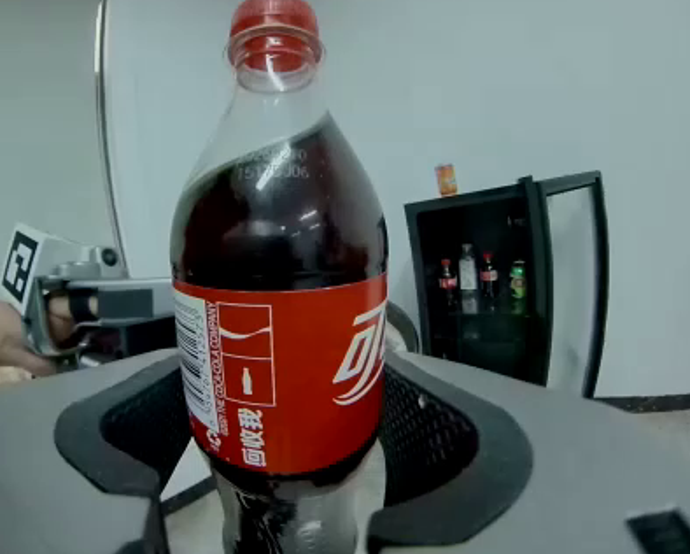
Prompt: Please tell me the depth of the upright cola bottle @ (x=279, y=304) as seen from the camera. I need it in cm. Tell me briefly.
Response: Somewhere near 6.8 centimeters.

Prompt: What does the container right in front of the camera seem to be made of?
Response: Clear plastic

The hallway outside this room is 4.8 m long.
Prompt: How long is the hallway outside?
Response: The hallway is 4.8 m long.

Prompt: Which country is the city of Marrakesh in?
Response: Marrakesh is in Morocco.

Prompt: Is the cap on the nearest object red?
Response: Yes, it's red

Prompt: Estimate depth: the surface at (x=398, y=386). I need it in cm. Tell me briefly.
Response: Somewhere near 9.7 centimeters.

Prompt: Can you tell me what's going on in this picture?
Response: A large cola bottle stands close to the camera between dark gripper jaws, with an open black mini fridge holding a few drinks in the background.

